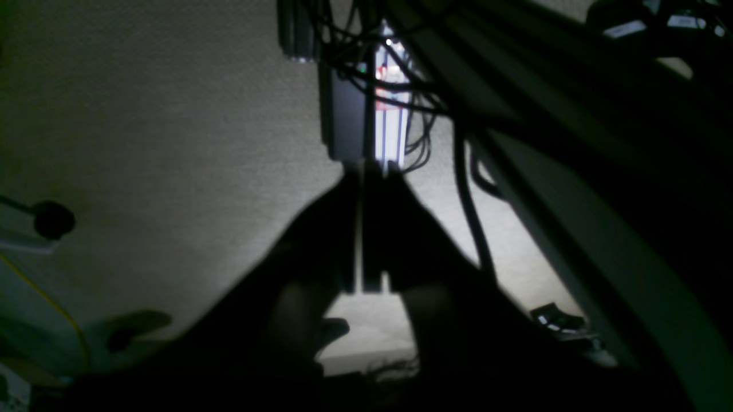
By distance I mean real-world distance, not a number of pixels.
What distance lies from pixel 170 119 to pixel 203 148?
0.249 feet

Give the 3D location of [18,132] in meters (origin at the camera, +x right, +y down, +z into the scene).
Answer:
(-0.663, -0.144, 0.567)

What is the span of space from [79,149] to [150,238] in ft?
0.861

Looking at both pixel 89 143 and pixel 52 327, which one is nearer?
pixel 89 143

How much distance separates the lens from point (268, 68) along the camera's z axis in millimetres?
556

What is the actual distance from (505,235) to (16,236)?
3.986ft

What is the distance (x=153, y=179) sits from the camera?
67.5 centimetres

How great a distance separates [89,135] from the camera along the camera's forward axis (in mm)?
593

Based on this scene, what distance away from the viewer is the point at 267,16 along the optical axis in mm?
505

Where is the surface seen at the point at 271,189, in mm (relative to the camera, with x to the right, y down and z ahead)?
(-239, -47, 733)

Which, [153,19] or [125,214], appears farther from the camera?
[125,214]

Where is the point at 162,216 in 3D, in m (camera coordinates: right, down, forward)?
(-0.503, 0.017, 0.743)

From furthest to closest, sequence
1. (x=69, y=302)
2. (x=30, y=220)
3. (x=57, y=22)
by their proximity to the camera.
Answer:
1. (x=69, y=302)
2. (x=30, y=220)
3. (x=57, y=22)

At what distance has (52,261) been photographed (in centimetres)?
78.9

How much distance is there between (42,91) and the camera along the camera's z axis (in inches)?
20.81

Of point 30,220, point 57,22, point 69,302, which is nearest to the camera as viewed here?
point 57,22

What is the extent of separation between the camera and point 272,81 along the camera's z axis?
0.572 metres

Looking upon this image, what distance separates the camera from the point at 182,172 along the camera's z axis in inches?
26.49

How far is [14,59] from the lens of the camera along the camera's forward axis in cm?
49.2

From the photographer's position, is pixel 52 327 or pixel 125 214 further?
pixel 52 327

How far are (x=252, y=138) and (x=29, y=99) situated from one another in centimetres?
37.6

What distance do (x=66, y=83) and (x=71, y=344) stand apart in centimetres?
102.6

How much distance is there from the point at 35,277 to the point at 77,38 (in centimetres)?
71.5
